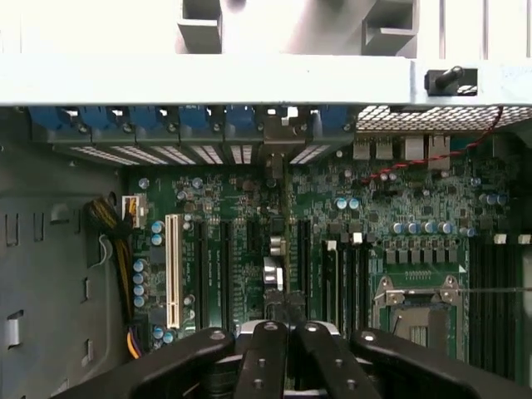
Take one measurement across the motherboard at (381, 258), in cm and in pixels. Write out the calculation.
Real size ≈ 31.6 cm
Opposite edges: (133, 242), (517, 267)
Size in pixels = √((517 − 133)² + (267 − 242)²) = 385 px
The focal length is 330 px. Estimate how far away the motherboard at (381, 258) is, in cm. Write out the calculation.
Depth = focal length × real size ÷ size in pixels = 330 × 31.6 ÷ 385 = 27.1 cm
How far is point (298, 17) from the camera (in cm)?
28.0
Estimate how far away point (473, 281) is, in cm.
27.0
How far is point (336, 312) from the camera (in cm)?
26.2
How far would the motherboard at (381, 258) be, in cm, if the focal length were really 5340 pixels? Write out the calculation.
Depth = focal length × real size ÷ size in pixels = 5340 × 31.6 ÷ 385 = 438.3 cm
